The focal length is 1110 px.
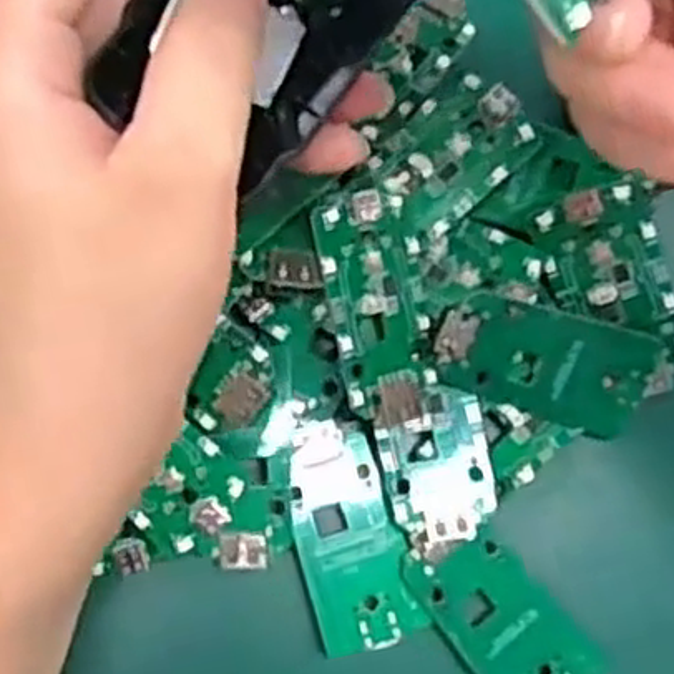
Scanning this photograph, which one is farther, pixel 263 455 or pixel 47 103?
pixel 263 455

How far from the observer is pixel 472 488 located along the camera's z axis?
1.072ft

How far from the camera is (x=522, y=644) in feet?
1.072

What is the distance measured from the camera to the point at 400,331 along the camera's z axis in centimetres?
31.9

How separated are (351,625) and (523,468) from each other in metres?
0.068

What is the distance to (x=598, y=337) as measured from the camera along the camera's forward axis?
0.330m

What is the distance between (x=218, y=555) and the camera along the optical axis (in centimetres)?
31.5

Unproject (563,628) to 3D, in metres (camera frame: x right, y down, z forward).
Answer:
(0.063, 0.082, 0.330)

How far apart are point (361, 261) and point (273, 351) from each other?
37 mm

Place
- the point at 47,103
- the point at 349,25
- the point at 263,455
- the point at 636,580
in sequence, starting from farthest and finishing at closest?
the point at 636,580 → the point at 263,455 → the point at 349,25 → the point at 47,103

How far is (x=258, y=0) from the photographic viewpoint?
0.217 metres

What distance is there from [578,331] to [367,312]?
6.2 cm

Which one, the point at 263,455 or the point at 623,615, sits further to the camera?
the point at 623,615

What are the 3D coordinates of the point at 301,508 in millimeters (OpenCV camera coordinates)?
(-11, 49, 321)

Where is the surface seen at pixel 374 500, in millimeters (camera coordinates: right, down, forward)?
(10, 47, 326)

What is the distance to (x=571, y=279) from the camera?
332 mm

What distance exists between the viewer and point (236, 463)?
317 millimetres

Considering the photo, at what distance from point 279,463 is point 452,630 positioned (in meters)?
0.067

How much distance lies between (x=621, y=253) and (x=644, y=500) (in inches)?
4.28

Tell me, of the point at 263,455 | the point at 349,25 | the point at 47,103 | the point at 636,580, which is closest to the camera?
the point at 47,103

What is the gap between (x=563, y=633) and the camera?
329 mm

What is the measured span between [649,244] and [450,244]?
5.5 cm
